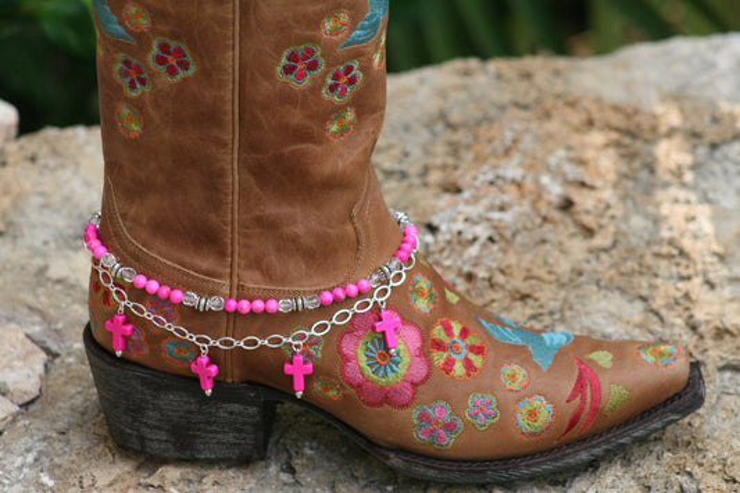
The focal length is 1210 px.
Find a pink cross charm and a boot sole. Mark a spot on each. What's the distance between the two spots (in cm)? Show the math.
Pink cross charm: pixel (299, 372), depth ≈ 57.7 cm
Boot sole: pixel (250, 424), depth ≈ 60.3 cm
Difference in the image plane ≈ 3.8 cm
Depth difference = 60.3 - 57.7 = 2.6 cm
Distance = sqrt(difference in the image plane^2 + depth difference^2) = sqrt(3.8^2 + 2.6^2) = 4.6 cm
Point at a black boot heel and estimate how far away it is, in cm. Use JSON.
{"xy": [178, 411], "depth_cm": 59.9}
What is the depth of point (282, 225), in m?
0.56
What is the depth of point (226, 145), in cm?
54.0
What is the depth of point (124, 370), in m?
0.59
